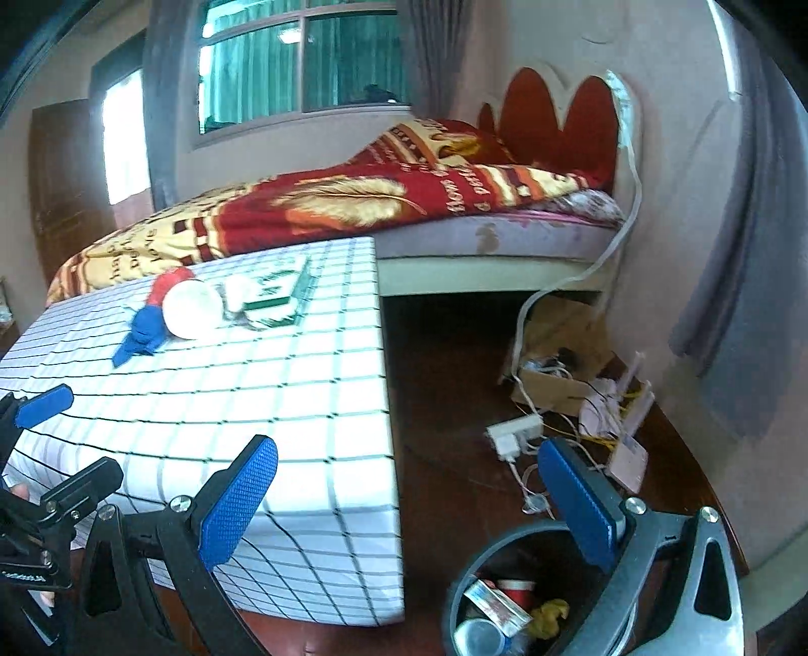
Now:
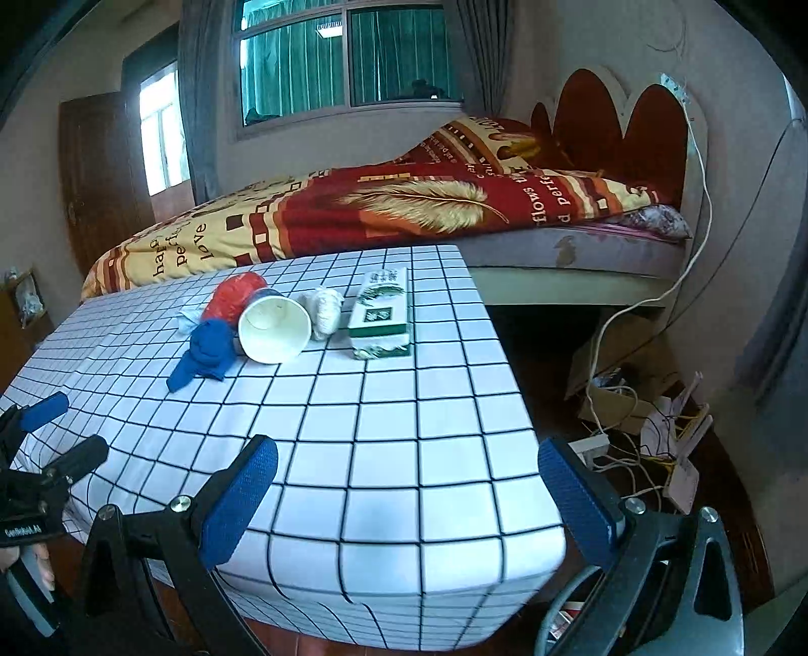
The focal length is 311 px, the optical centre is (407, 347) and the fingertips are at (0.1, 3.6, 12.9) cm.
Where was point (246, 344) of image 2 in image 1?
[168, 321]
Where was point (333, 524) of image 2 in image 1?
[205, 447]
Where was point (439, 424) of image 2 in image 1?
[302, 373]
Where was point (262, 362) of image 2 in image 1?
[183, 337]
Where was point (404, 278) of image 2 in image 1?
[302, 263]
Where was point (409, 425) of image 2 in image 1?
[278, 375]
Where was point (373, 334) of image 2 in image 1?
[263, 306]
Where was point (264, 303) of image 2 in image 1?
[185, 288]
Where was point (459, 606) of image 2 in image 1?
[334, 552]
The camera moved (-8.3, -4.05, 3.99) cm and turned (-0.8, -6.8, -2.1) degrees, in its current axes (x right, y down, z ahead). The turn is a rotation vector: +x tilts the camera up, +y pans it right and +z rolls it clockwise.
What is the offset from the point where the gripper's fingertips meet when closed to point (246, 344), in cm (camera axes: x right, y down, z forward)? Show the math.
In image 1: (168, 321)
Lens distortion: too large to triangulate
Depth by eye ≈ 27.6 cm
Right of the camera ≈ -15.8 cm
Down from the camera ≈ -0.3 cm
Offset = (right, down, depth) − fingertips = (-15.8, -0.3, 27.6) − (0.1, 3.6, 12.9) = (-15.9, -3.9, 14.7) cm
Would closing now pinch that exact spot? no
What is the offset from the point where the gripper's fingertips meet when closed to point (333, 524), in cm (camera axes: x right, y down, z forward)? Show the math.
In image 1: (205, 447)
Lens distortion: large, but it mostly cancels out here
Corrected for the turn = (205, 447) rotated by (0.8, 6.8, 2.1) degrees = (252, 430)
Parallax in y = 430 − 524 = -94 px
Pixels from centre = 430 − 347 = 83 px
Depth = (focal length × move down − pixels from centre × move ahead) ÷ parallax = (311 × (-4.05) − 83 × 3.99) ÷ (-94) = (-1259.55 − 331.17) ÷ (-94) = -1590.72 ÷ (-94) = 16.9 cm
Right of the camera ≈ -4.6 cm
Down from the camera ≈ 11.1 cm
Offset = (right, down, depth) − fingertips = (-4.6, 11.1, 16.9) − (0.1, 3.6, 12.9) = (-4.7, 7.5, 4.0) cm
Would closing now pinch that exact spot? no
